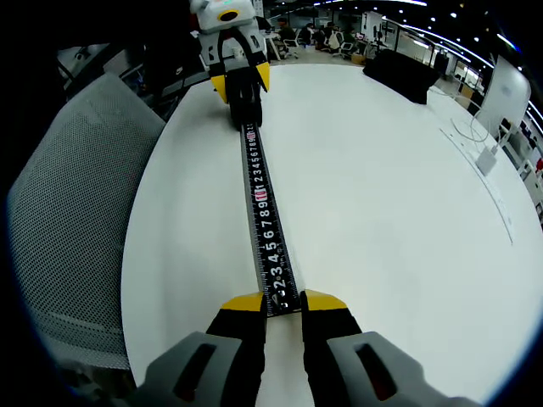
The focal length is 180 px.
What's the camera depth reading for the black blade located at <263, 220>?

5.9 inches

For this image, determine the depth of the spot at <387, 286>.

4.7 inches

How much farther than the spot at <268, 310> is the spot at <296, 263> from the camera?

1.1 inches

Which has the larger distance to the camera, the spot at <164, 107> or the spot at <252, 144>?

The spot at <164, 107>

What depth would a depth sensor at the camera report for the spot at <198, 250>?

5.9 inches

